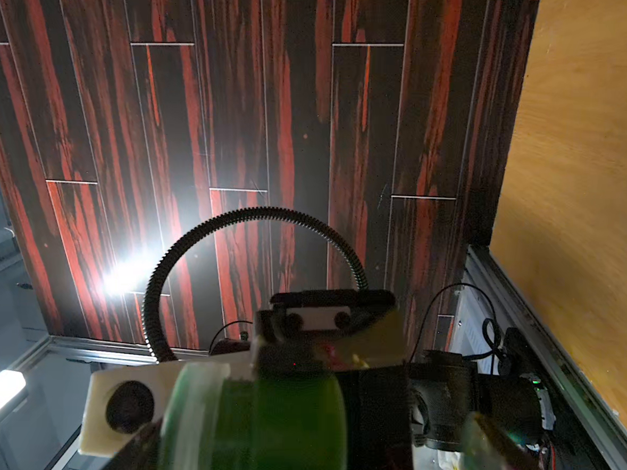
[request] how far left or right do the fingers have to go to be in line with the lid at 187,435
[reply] About 26 mm to the left.
